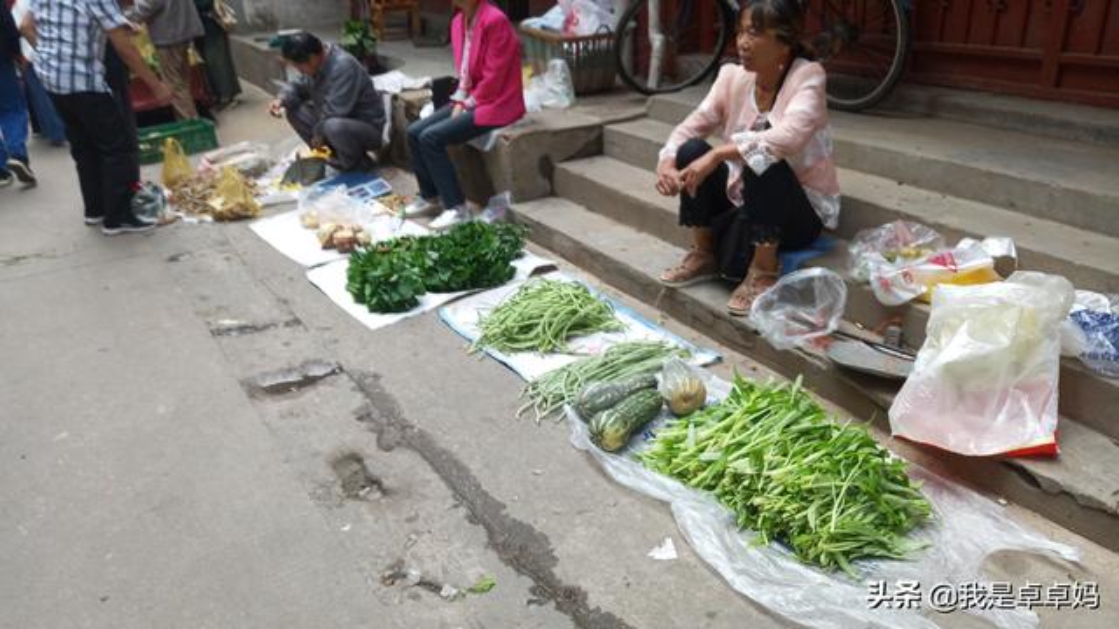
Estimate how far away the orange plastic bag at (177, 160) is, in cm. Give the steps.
Opposite edges: (172, 137), (172, 189)
True size ≈ 40.2 cm
Size in pixels = 189 - 137 = 52 px
Focal length ≈ 820 px
Depth = focal length · true size / size in pixels = 820 · 40.2 / 52 = 633.9 cm
